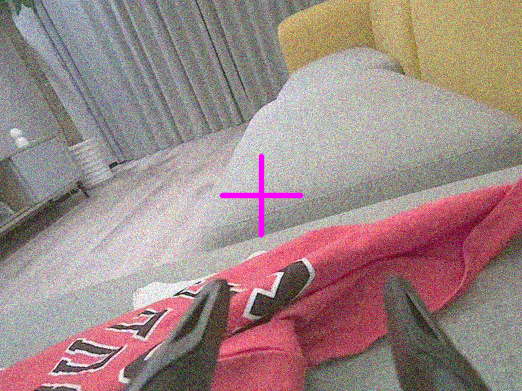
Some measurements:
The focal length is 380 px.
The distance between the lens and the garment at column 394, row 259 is 0.22 m.
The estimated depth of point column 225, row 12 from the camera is 3.51 m.
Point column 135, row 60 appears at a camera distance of 3.76 m.
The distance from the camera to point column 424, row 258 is 0.22 m.
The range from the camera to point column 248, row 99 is 3.74 m.
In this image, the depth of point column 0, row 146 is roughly 2.92 m.
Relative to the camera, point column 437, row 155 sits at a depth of 0.57 m.
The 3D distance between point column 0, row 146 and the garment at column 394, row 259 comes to 3.32 m.
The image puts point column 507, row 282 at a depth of 0.21 m.
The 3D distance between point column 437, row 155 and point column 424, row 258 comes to 0.40 m.
